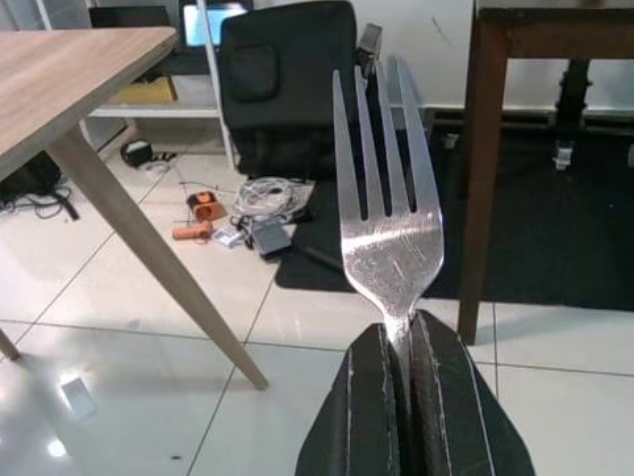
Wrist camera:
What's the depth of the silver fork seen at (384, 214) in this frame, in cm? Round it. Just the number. 13
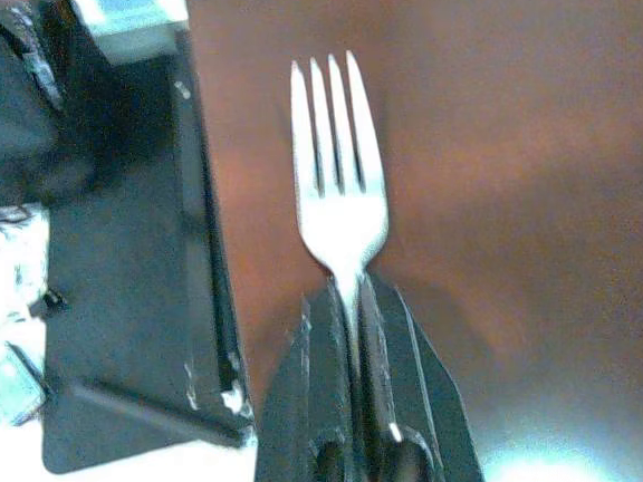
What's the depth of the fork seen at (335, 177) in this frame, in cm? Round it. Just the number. 12
